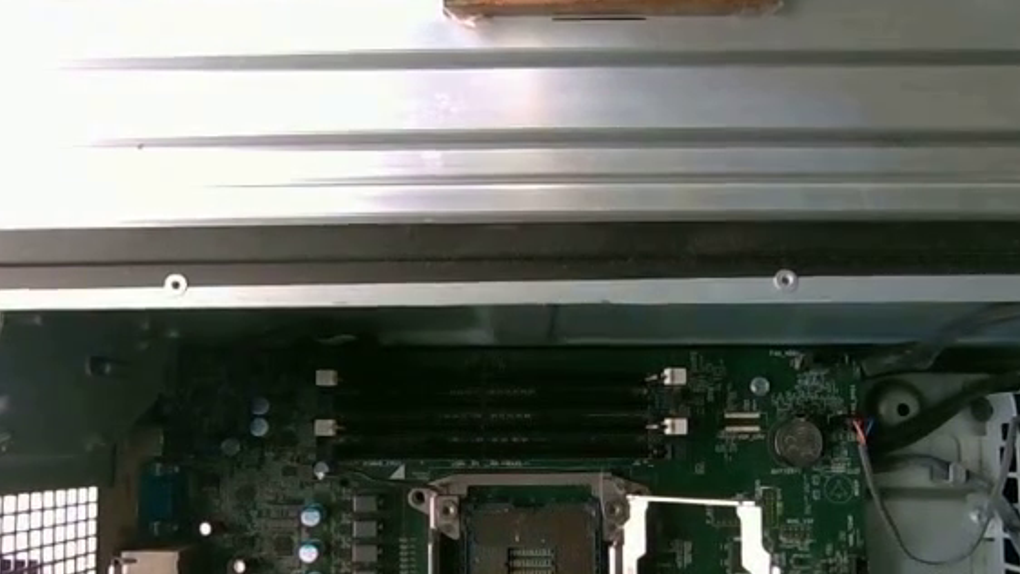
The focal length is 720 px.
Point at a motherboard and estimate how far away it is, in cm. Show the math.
Pixel: (334, 489)
Endpoints: (159, 545), (864, 554)
Span in pixels = sqrt((864 - 159)^2 + (554 - 545)^2) = 705 px
Actual span ≈ 29.2 cm
Distance = focal length * actual span / span in pixels = 720 * 29.2 / 705 = 29.8 cm
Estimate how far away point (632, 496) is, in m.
0.298
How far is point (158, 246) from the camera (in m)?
0.163
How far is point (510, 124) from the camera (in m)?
0.332
